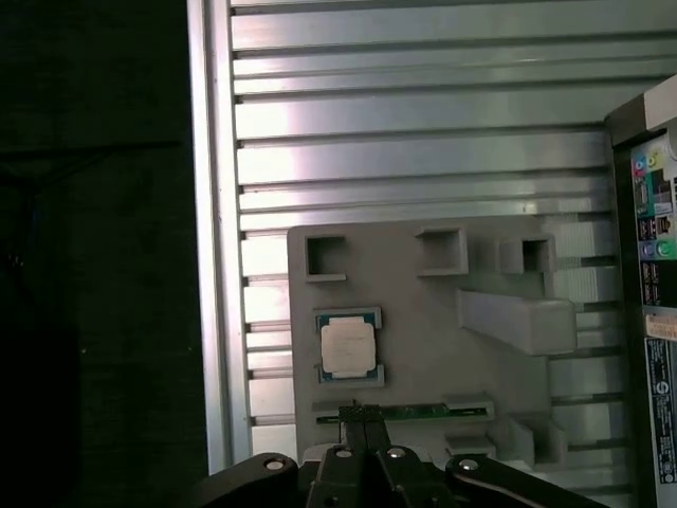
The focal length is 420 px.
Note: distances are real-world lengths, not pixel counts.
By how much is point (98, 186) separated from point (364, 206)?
1094 mm

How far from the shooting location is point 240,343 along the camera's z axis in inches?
14.16

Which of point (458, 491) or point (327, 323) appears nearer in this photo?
point (458, 491)

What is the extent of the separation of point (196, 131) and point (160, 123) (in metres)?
0.95

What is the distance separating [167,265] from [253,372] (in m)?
0.92

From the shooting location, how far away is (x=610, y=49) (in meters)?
0.37

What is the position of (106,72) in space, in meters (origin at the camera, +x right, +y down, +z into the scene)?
(-0.664, -0.536, 1.197)

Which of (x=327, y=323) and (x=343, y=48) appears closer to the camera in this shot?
(x=327, y=323)

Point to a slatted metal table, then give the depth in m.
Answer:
(423,106), 0.368 m

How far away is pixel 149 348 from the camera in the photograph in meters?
1.18

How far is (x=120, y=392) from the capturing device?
1.17 metres

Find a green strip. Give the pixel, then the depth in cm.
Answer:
[407,411], 34.3 cm

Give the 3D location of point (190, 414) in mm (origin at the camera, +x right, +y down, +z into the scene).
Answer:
(-408, 437, 1171)

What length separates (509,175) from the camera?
0.37m

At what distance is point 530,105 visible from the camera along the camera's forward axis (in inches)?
14.52

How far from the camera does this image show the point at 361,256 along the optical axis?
1.172ft

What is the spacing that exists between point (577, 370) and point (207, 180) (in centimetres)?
36.1

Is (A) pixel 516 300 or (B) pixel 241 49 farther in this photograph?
(B) pixel 241 49

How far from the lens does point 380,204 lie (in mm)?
366
